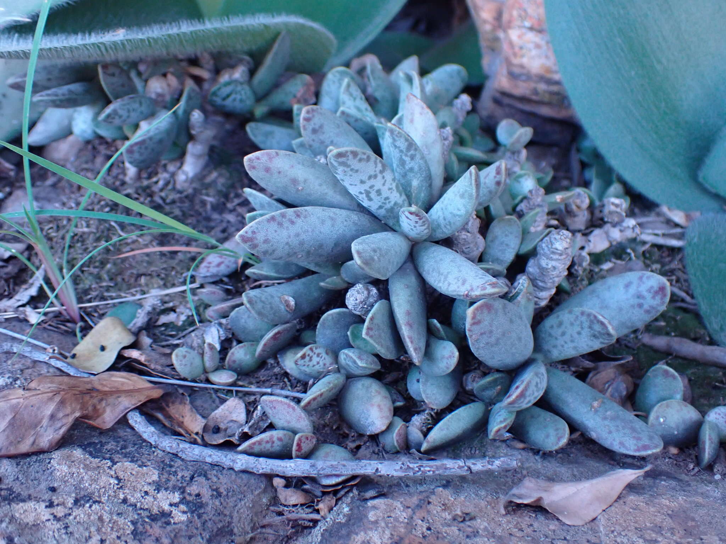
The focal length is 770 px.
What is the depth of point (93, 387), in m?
0.22
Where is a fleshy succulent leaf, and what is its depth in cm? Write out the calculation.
Position in the image: (308, 233)
Edges: (236, 239), (387, 229)
Span in the image = √((387 − 236)² + (239 − 229)²) = 151 px
Physical span ≈ 4.2 cm
Depth = focal length × physical span ÷ span in the image = 770 × 4.2 ÷ 151 = 21.4 cm
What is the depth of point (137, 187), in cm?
28.6
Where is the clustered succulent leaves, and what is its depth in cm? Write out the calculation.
Position in the image: (422, 273)
Edges: (251, 124), (647, 454)
Span in the image = √((647 − 251)² + (454 − 124)²) = 515 px
Physical span ≈ 15.0 cm
Depth = focal length × physical span ÷ span in the image = 770 × 15.0 ÷ 515 = 22.4 cm
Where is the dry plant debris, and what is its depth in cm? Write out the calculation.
Position in the image: (573, 495)
Edges: (502, 503), (649, 468)
Span in the image = √((649 − 502)² + (503 − 468)²) = 151 px
Physical span ≈ 3.9 cm
Depth = focal length × physical span ÷ span in the image = 770 × 3.9 ÷ 151 = 19.9 cm
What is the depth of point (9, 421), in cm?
20.3
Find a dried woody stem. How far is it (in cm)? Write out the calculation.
Position in the image: (312, 465)
Edges: (129, 421), (512, 468)
Span in the image = √((512 − 129)² + (468 − 421)²) = 386 px
Physical span ≈ 10.4 cm
Depth = focal length × physical span ÷ span in the image = 770 × 10.4 ÷ 386 = 20.7 cm
